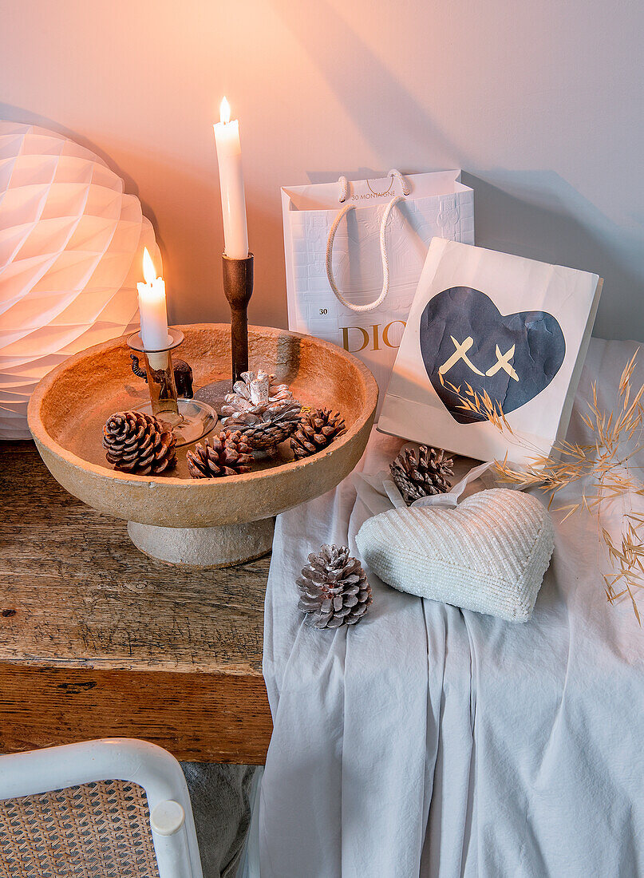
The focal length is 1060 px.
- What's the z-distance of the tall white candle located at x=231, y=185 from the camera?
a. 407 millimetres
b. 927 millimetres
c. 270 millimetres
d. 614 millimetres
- b. 927 millimetres
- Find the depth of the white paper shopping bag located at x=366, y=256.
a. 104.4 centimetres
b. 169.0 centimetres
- a. 104.4 centimetres
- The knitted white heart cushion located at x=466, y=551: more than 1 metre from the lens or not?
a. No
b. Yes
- a. No
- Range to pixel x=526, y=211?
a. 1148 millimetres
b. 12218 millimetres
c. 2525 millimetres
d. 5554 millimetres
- a. 1148 millimetres
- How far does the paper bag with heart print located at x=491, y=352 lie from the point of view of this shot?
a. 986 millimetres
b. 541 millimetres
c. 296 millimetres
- a. 986 millimetres
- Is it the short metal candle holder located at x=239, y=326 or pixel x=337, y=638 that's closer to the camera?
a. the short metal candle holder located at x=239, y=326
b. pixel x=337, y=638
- b. pixel x=337, y=638
